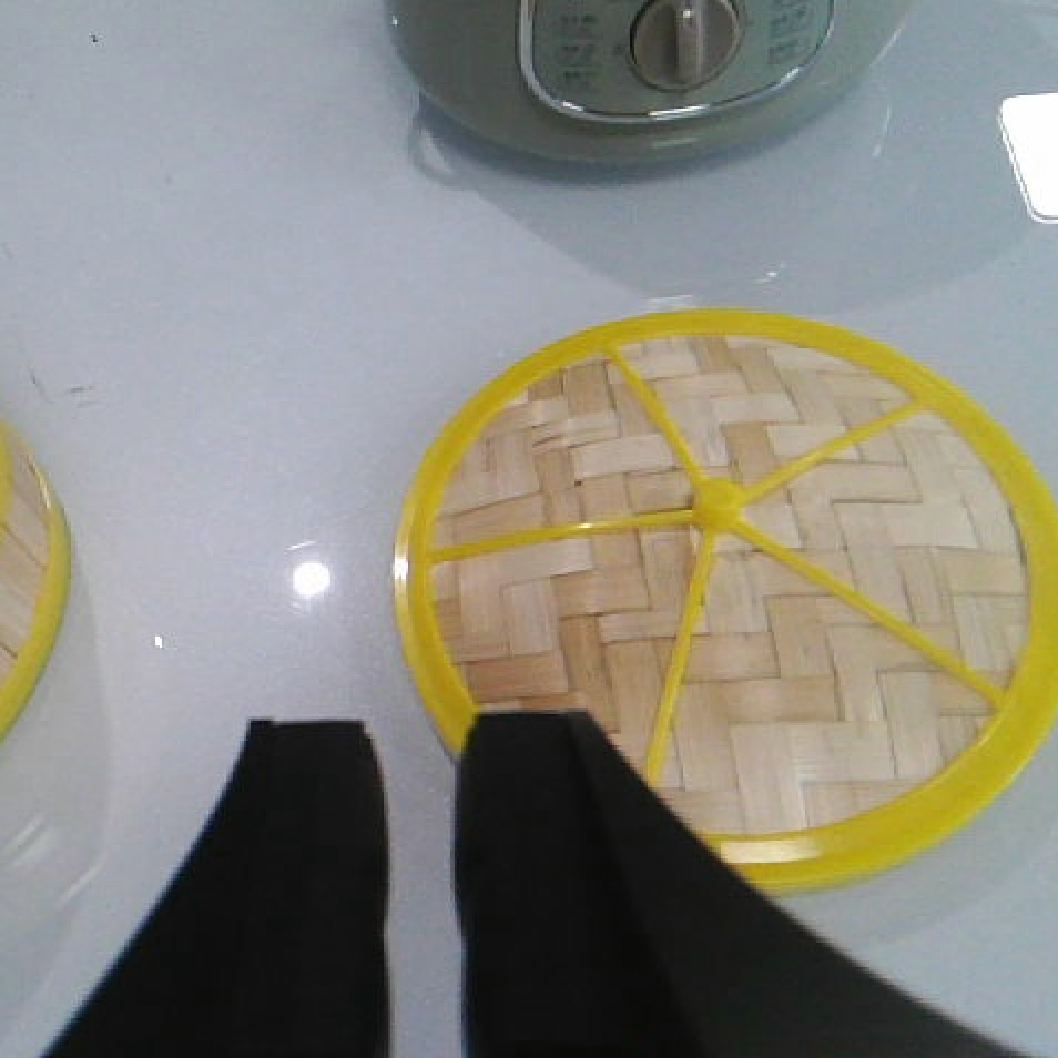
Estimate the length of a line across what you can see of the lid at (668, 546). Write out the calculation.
Real span ~ 22.0 cm
Edges: (435, 442), (1054, 720)
Apparent span = sqrt((1054 - 435)**2 + (720 - 442)**2) = 679 px
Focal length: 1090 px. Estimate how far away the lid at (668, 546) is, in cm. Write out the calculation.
Distance = focal length * real span / apparent span = 1090 * 22.0 / 679 = 35.3 cm
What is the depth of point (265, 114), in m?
0.575
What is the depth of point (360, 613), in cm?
40.4
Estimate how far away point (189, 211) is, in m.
0.542
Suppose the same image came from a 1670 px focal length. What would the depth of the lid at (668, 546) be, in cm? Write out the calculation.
Distance = focal length * real span / apparent span = 1670 * 22.0 / 679 = 54.1 cm
